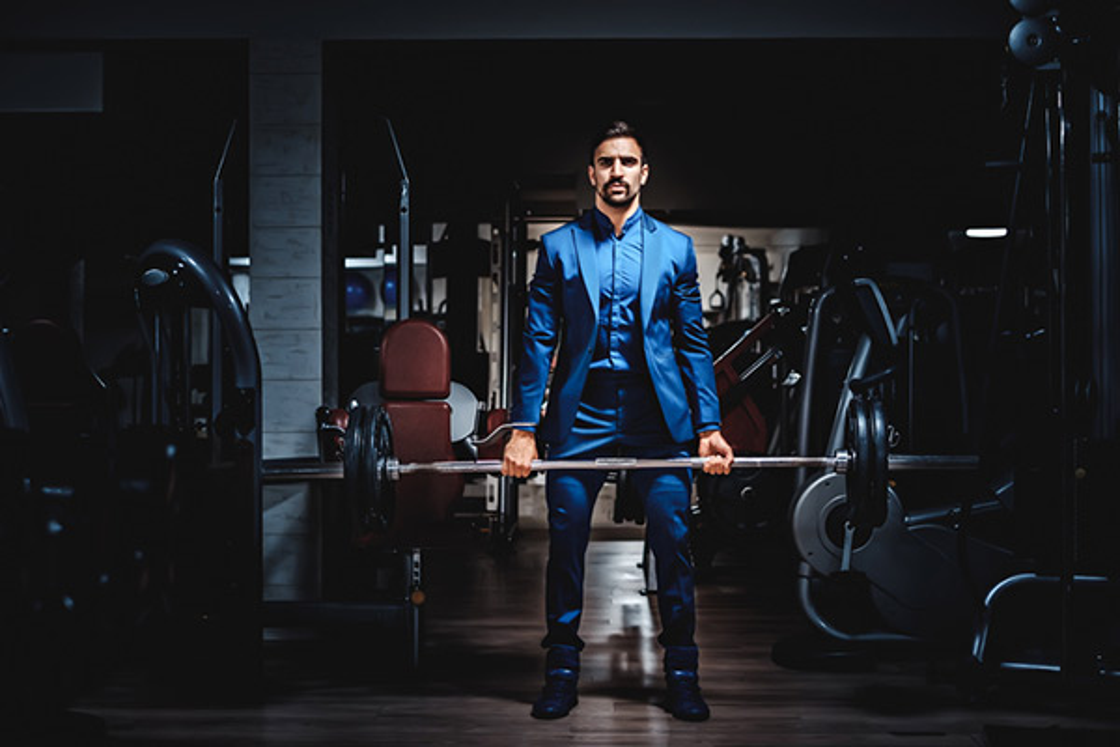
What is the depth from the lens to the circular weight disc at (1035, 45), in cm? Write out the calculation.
Edges: (1007, 41), (1055, 41)
Real span across the line of sight ~ 13.2 cm
Span in the image = 1055 - 1007 = 48 px
Focal length ~ 970 px
Distance = focal length * real span / span in the image = 970 * 13.2 / 48 = 266.8 cm
